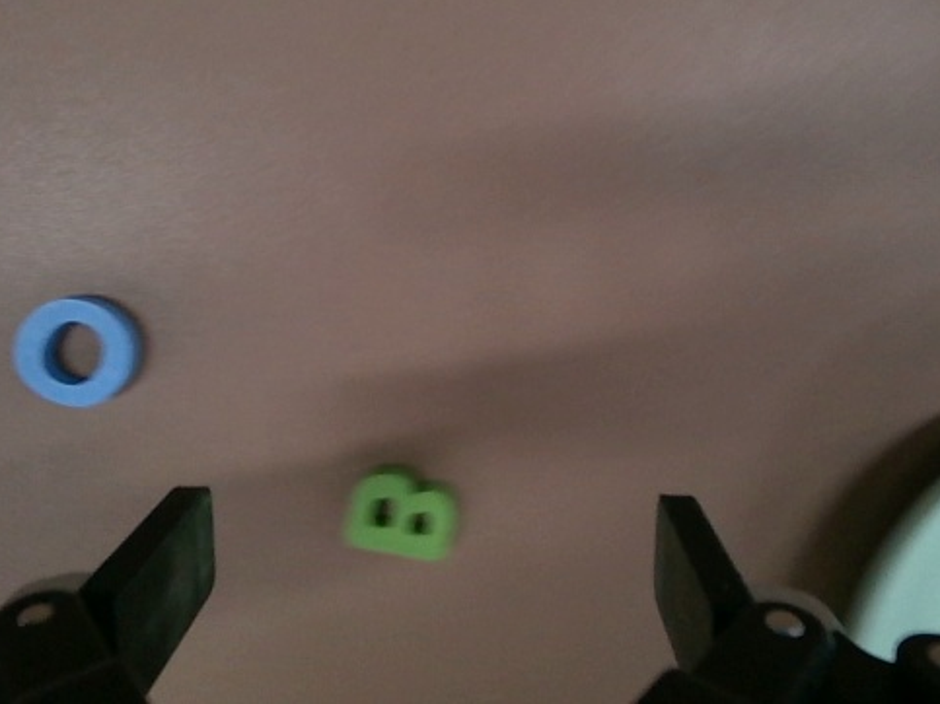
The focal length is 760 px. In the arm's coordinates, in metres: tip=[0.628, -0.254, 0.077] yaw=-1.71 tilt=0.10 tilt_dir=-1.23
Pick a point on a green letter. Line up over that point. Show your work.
Green letter: at (399, 514)
Going straight down, the gripper lands at: (428, 427)
Error right in the picture ≈ -0.010 m
Error up in the picture ≈ -0.025 m
Picture right, in the arm's axes = (cos(yaw), sin(yaw)) = (cos(-1.71), sin(-1.71)) = (-0.139, -0.990)
Picture up, in the arm's axes = (-sin(yaw), cos(yaw)) = (0.990, -0.139)
Move = error right × picture right + error up × picture up = -0.010 × (-0.139, -0.990) + (-0.025) × (0.990, -0.139) = (-0.023, 0.013) m
New position = tip + move = (0.628, -0.254) + (-0.023, 0.013) = (0.605, -0.241) m
Distance to move = √((-0.023)² + 0.013²) = 0.026 m
Lined up to begin with (within 0.02 m)? 0.026 ≥ 0.02, so no
